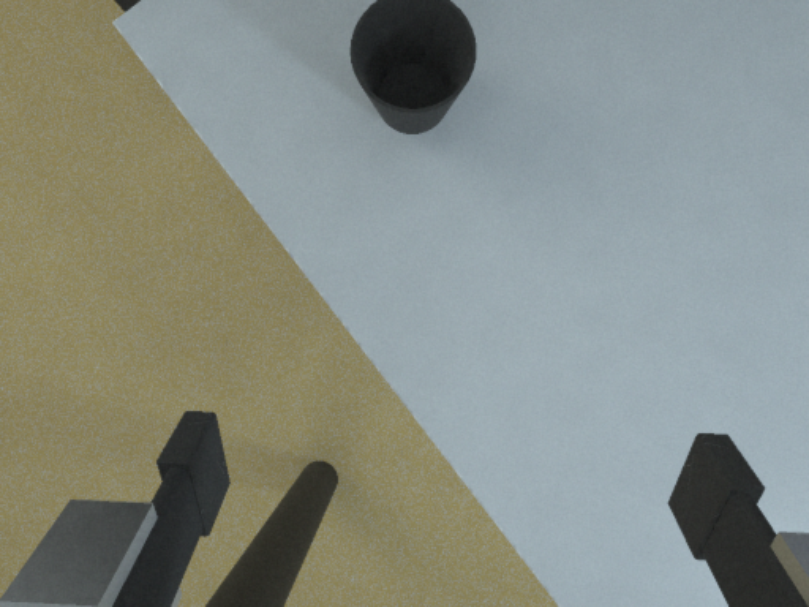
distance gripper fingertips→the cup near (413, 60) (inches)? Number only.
16
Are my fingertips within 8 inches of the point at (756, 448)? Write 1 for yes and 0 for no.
0
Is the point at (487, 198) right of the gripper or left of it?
right
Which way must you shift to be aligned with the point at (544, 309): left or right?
right
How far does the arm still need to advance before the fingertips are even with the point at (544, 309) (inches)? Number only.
12
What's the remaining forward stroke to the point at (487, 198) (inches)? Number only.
14
